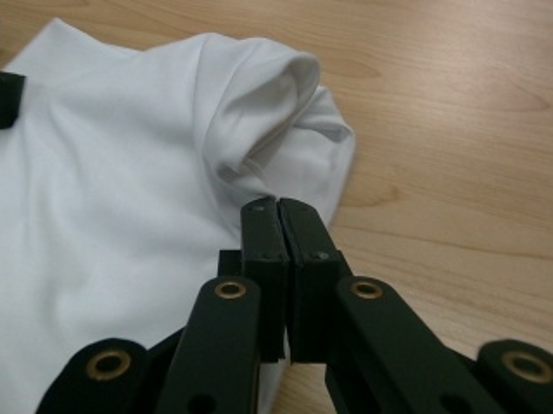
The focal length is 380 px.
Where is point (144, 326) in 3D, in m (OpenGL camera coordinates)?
(-0.035, -0.031, -0.095)

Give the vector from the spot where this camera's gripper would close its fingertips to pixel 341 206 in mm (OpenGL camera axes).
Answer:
(24, 7, -23)

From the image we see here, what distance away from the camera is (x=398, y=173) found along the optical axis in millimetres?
145

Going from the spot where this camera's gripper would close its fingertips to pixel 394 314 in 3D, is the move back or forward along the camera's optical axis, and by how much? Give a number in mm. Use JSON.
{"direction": "back", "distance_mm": 47}

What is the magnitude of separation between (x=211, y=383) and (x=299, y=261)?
1.29 inches

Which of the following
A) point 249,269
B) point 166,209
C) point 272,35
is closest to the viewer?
point 249,269

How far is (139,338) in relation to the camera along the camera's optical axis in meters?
0.094

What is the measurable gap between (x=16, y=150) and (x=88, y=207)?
0.185 ft

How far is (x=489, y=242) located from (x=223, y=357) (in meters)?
0.112

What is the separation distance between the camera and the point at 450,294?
0.403 ft

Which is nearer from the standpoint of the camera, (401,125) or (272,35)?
(401,125)

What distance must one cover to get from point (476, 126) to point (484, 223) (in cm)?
4.4

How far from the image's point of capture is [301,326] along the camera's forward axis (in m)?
0.076

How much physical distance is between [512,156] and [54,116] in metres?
0.185

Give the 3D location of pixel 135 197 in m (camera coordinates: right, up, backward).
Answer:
(-0.047, 0.003, -0.123)

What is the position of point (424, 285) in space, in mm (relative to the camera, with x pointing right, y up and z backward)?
(47, -25, -124)

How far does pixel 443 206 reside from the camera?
0.138 m

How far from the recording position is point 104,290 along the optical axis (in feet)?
0.380

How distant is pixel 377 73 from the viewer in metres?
0.171

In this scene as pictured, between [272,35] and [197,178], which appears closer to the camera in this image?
[197,178]

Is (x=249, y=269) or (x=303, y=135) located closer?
(x=249, y=269)

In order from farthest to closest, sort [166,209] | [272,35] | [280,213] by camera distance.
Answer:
[272,35], [166,209], [280,213]

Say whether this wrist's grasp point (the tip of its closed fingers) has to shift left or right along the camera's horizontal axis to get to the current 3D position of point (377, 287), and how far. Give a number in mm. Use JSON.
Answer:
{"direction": "right", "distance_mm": 20}

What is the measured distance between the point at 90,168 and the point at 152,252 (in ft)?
0.158

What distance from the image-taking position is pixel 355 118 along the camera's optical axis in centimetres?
15.8

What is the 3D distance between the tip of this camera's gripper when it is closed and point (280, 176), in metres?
0.024

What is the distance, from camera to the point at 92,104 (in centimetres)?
15.0
